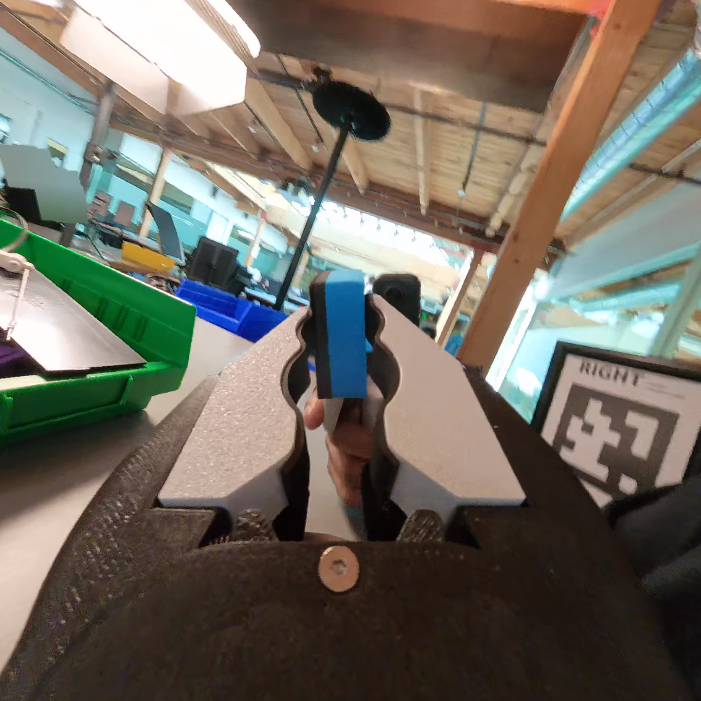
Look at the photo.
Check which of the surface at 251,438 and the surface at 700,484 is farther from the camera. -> surface at 700,484
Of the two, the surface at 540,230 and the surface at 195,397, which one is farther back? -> surface at 540,230
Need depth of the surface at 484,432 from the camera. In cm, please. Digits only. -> 7.8
